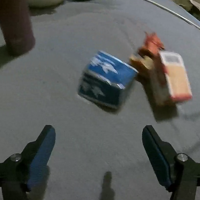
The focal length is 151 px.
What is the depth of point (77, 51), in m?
0.293
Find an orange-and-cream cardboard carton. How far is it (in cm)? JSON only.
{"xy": [176, 77], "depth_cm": 20.8}
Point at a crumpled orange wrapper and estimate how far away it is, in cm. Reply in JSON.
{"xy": [153, 41], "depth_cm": 30.8}
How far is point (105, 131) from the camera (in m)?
0.208
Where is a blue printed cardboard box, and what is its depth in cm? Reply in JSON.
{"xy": [106, 79], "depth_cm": 21.0}
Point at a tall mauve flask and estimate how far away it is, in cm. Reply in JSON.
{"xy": [9, 3], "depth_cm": 18.4}
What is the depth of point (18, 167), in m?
0.067
